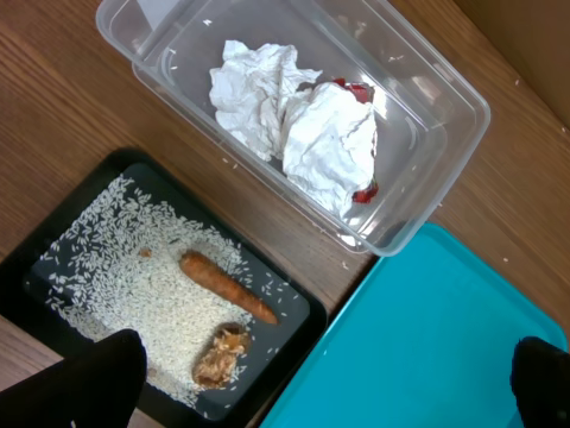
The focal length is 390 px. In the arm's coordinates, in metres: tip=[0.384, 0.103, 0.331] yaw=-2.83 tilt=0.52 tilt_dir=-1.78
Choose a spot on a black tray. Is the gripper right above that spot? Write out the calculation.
Black tray: at (16, 284)
Spot straight below the gripper: (245, 244)
Gap right in the image: about -0.213 m
Gap up in the image: about -0.035 m
Image right, in the arm's axes = (cos(yaw), sin(yaw)) = (cos(-2.83), sin(-2.83)) = (-0.952, -0.307)
Image up, in the arm's axes = (-sin(yaw), cos(yaw)) = (0.307, -0.952)
Move = gap right * image right + gap up * image up = -0.213 * (-0.952, -0.307) + (-0.035) * (0.307, -0.952) = (0.192, 0.099) m
New position = tip + move = (0.384, 0.103) + (0.192, 0.099) = (0.576, 0.202) m
Distance to move = sqrt(0.192^2 + 0.099^2) = 0.216 m
Lined up (within 0.02 m)? 0.216 >= 0.02, so no
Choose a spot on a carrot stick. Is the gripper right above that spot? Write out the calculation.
Carrot stick: at (201, 269)
Spot straight below the gripper: (245, 244)
Gap right in the image: about -0.044 m
Gap up in the image: about -0.023 m
Image right, in the arm's axes = (cos(yaw), sin(yaw)) = (cos(-2.83), sin(-2.83)) = (-0.952, -0.307)
Image up, in the arm's axes = (-sin(yaw), cos(yaw)) = (0.307, -0.952)
Move = gap right * image right + gap up * image up = -0.044 * (-0.952, -0.307) + (-0.023) * (0.307, -0.952) = (0.035, 0.035) m
New position = tip + move = (0.384, 0.103) + (0.035, 0.035) = (0.419, 0.138) m
Distance to move = sqrt(0.035^2 + 0.035^2) = 0.049 m
Lined up (within 0.02 m)? 0.049 >= 0.02, so no
